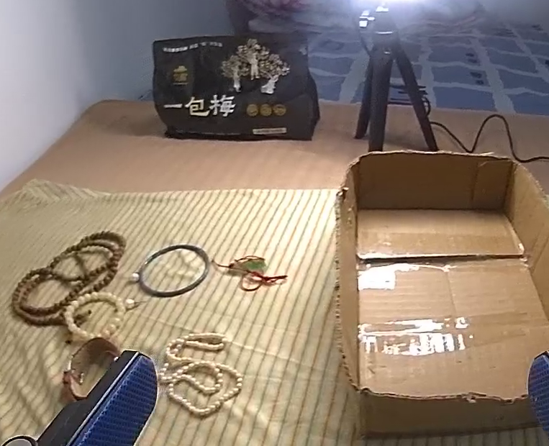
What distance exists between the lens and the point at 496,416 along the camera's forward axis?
212 mm

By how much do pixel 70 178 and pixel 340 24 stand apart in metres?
0.895

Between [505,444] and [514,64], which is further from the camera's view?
[514,64]

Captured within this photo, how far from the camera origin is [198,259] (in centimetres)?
41.9

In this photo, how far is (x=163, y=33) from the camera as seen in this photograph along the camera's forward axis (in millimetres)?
953

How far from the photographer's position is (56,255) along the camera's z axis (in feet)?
1.456

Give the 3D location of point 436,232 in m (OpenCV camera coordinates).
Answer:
(0.149, 0.009, 0.392)

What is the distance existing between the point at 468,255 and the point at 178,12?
3.056 feet

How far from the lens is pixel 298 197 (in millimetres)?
477

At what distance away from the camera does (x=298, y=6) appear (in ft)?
3.789

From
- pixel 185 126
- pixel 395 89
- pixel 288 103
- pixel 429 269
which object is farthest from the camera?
pixel 395 89

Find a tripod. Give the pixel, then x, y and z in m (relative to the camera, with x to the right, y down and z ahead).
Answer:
[380, 68], at (0.113, -0.171, 0.458)

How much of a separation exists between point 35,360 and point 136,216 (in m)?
0.205

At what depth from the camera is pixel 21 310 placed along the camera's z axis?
382 millimetres

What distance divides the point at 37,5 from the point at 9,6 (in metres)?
0.060

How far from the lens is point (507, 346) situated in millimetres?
279

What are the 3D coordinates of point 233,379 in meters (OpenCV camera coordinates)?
(-0.031, 0.111, 0.302)

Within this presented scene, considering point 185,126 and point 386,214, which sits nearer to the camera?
point 386,214
